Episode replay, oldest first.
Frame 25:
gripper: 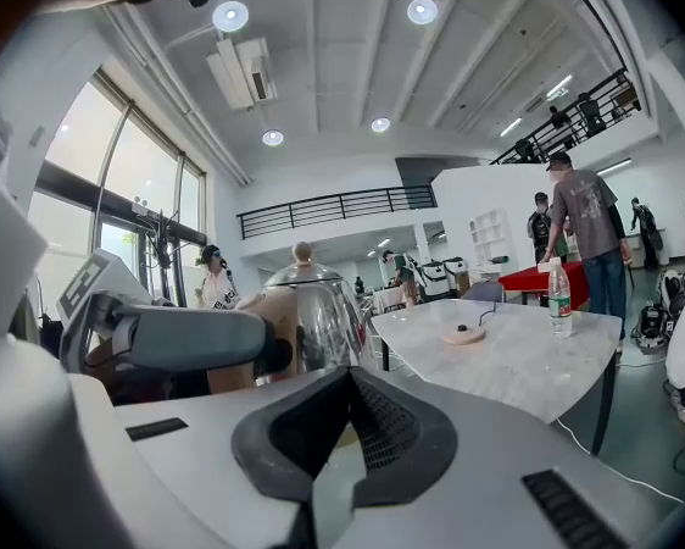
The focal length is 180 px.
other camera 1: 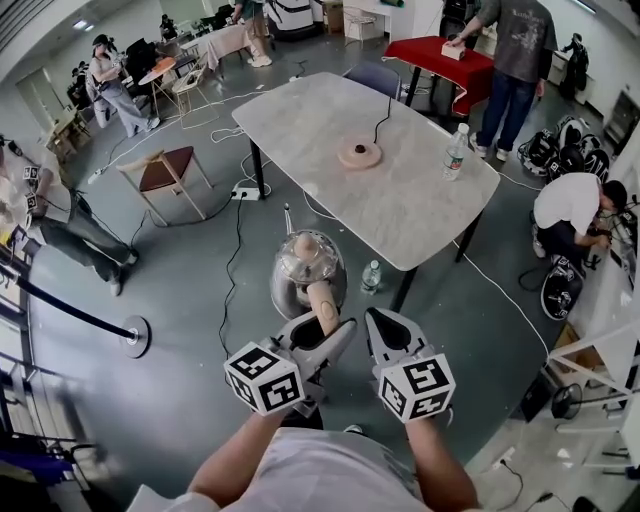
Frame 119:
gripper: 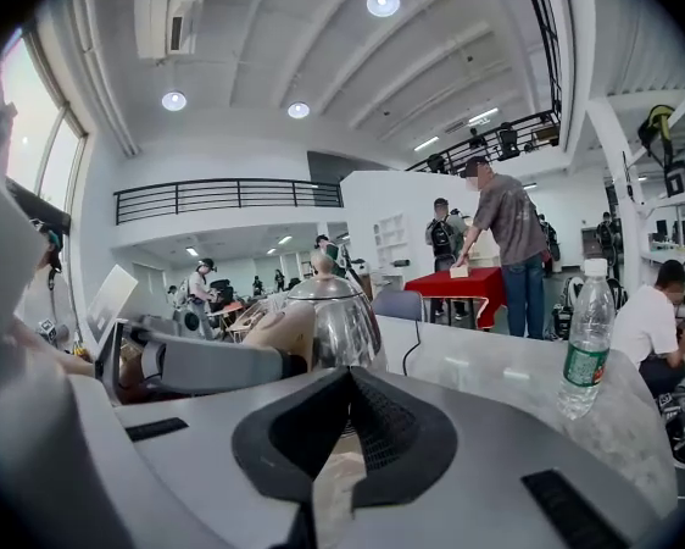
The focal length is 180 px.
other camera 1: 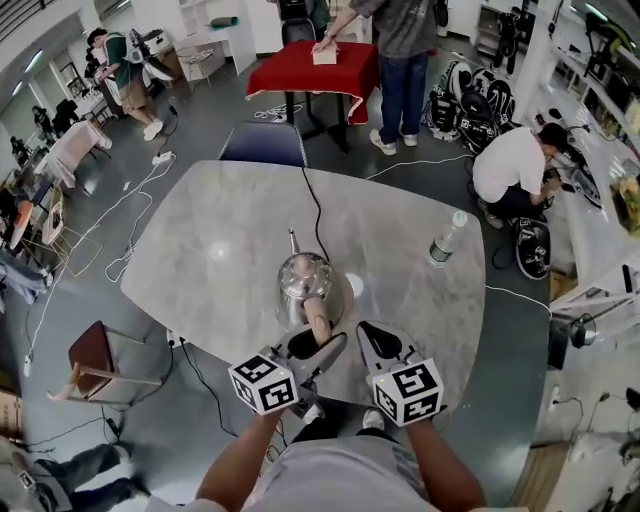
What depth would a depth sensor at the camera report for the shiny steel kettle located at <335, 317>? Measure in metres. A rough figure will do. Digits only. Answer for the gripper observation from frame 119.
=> 0.2
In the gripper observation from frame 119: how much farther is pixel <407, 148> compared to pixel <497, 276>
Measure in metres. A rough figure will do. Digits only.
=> 5.4
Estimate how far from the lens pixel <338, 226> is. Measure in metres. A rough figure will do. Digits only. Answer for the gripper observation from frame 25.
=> 4.9
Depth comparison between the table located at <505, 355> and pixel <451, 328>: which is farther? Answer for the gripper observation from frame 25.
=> pixel <451, 328>
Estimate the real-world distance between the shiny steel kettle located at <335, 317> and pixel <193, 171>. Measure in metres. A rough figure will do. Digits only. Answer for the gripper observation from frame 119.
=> 5.2
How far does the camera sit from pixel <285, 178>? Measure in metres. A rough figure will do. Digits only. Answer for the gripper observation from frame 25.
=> 4.9
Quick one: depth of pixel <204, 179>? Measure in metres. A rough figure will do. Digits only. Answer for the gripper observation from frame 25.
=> 3.7
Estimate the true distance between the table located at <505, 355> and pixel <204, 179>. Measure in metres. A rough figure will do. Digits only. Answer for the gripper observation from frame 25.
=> 5.7
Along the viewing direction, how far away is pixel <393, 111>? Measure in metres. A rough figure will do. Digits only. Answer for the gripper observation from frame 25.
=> 4.4
